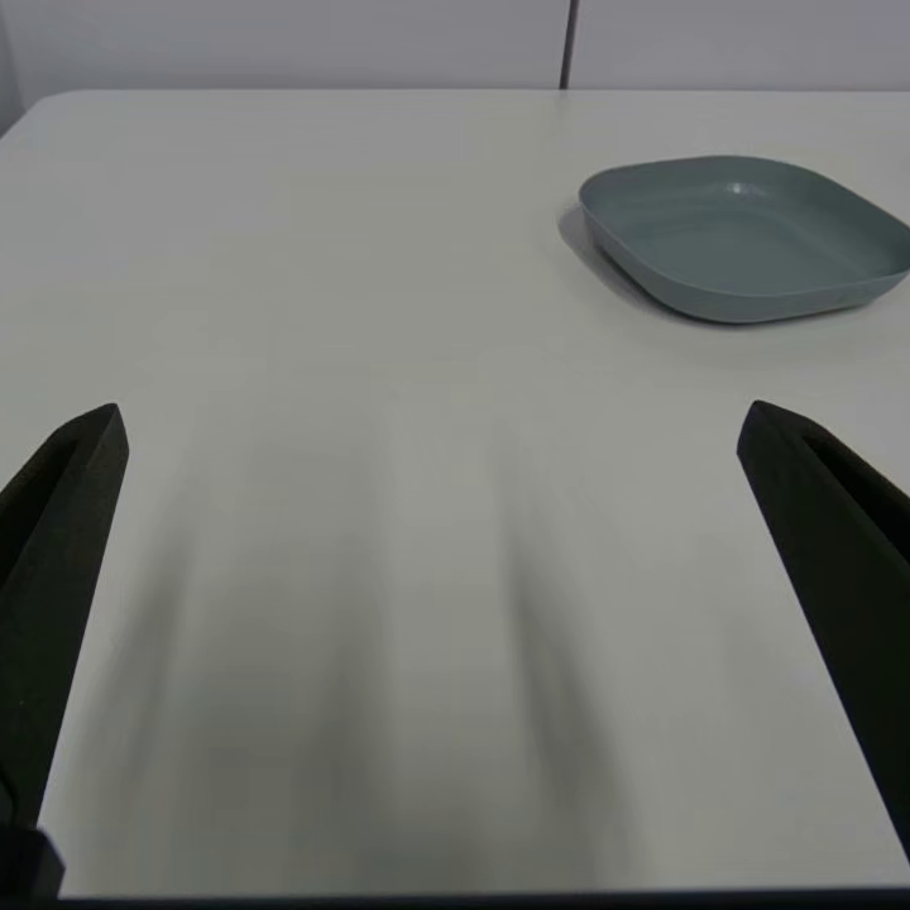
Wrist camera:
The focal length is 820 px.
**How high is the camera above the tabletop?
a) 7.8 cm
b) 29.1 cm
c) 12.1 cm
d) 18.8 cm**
d

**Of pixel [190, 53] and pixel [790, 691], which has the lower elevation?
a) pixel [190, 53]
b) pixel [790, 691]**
b

